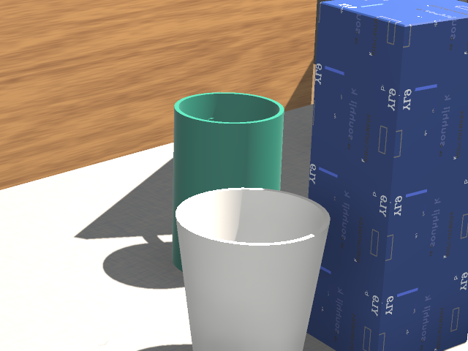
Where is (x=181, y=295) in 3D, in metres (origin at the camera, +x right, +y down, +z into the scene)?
(-0.035, 0.079, 0.775)

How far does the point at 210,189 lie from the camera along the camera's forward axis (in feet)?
2.548

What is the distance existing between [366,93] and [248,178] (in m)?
0.153

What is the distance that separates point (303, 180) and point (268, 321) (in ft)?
1.199

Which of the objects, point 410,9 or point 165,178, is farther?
point 165,178

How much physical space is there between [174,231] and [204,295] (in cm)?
17.8

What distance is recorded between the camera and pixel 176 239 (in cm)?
81.0

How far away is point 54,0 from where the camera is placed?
1190 millimetres

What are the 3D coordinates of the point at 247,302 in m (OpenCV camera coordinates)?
(0.007, 0.068, 0.629)

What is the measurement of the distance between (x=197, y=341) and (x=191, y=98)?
214 mm

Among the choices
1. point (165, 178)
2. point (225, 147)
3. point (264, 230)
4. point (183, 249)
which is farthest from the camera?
point (165, 178)

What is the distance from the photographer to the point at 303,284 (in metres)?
0.638

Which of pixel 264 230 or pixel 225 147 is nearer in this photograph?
pixel 264 230

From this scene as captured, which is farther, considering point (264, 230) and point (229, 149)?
point (229, 149)

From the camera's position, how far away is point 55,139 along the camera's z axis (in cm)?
123.9

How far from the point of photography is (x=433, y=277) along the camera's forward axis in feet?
2.252

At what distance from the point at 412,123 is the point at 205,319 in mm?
156

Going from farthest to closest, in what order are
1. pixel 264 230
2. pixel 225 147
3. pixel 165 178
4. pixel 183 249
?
pixel 165 178 → pixel 225 147 → pixel 264 230 → pixel 183 249

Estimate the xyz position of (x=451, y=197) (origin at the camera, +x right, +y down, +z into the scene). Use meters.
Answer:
(0.126, 0.012, 0.675)

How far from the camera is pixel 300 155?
3.463 ft

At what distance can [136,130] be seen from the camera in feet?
4.332

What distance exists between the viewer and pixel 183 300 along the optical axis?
0.767 meters

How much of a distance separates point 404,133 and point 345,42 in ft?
0.203
